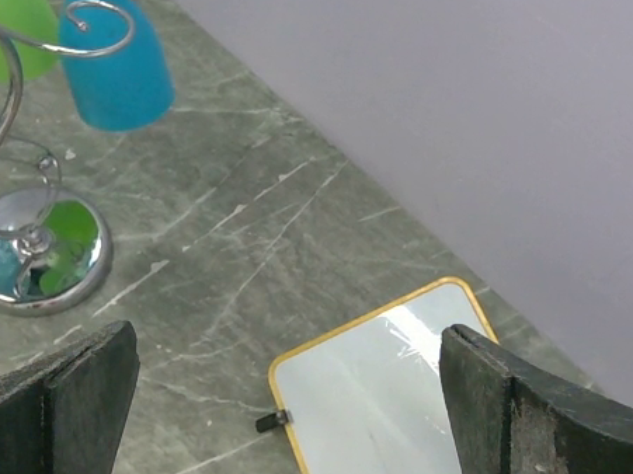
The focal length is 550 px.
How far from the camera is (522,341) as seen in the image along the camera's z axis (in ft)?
2.128

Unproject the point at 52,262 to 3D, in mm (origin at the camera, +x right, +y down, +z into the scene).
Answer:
(-267, 26, 553)

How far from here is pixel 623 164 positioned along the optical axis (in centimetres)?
47.5

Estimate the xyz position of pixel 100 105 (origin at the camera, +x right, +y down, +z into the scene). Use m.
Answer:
(-0.168, -0.102, 0.431)

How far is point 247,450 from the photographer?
52.0cm

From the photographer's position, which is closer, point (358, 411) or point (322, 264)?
point (358, 411)

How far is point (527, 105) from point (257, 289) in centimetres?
32.8

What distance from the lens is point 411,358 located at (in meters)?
0.494

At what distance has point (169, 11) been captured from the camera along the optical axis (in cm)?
79.6

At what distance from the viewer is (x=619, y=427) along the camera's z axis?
0.251 ft

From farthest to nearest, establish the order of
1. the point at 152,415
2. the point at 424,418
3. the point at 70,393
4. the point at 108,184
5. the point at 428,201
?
the point at 428,201, the point at 108,184, the point at 152,415, the point at 424,418, the point at 70,393

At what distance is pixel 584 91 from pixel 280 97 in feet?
1.336

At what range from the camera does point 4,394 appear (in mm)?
88

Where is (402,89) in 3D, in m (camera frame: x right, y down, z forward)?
(0.093, -0.160, 0.608)

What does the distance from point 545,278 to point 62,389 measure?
594 mm

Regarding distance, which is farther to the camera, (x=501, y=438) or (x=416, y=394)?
(x=416, y=394)

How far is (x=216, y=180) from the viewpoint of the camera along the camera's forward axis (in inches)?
26.39

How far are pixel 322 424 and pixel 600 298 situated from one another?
0.317 metres

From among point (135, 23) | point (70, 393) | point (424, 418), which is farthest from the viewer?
point (424, 418)

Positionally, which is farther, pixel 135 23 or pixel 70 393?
pixel 135 23

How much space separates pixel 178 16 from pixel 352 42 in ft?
1.017

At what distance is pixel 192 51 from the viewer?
76.8cm

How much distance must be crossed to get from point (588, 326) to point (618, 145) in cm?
22.5
